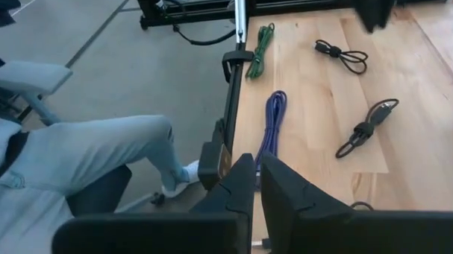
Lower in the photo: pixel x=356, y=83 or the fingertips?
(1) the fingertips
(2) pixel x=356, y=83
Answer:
1
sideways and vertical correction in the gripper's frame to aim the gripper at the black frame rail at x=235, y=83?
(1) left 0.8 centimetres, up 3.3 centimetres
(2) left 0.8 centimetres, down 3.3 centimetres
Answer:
2
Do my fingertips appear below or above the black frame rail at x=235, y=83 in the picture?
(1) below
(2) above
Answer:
1
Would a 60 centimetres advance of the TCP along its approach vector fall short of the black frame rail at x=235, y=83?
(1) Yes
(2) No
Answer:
2
